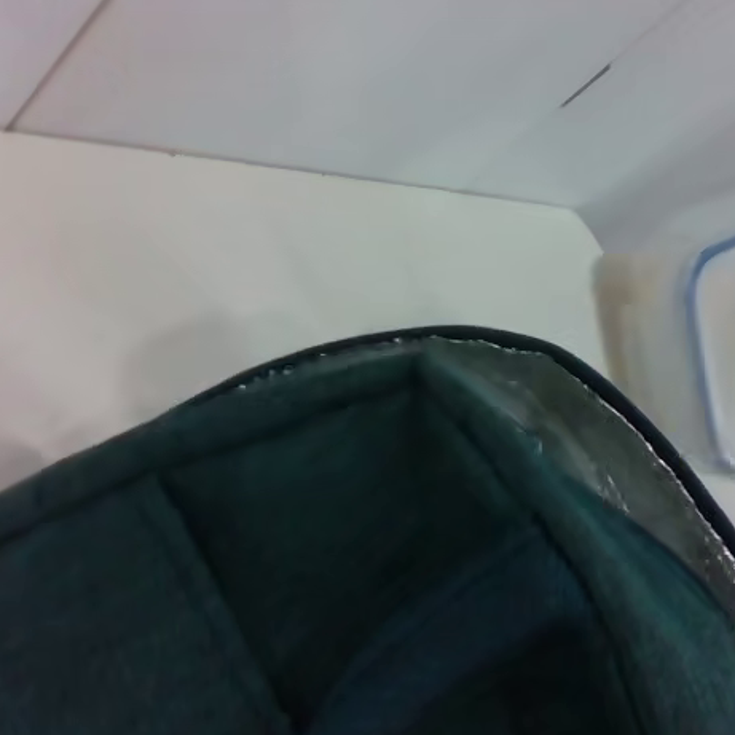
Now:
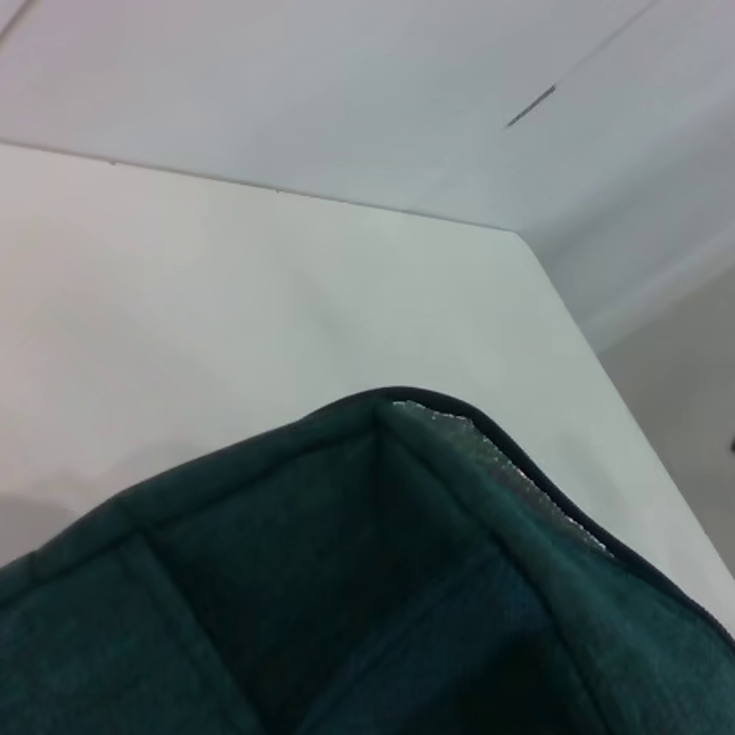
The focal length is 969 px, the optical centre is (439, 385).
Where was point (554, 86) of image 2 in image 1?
[609, 65]
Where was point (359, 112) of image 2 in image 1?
[413, 97]
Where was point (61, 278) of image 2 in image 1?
[133, 268]
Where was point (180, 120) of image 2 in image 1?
[242, 112]
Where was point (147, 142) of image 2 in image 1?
[211, 134]
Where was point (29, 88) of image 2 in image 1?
[101, 88]
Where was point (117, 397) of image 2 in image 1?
[187, 382]
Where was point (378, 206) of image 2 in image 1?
[433, 186]
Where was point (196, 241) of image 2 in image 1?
[258, 228]
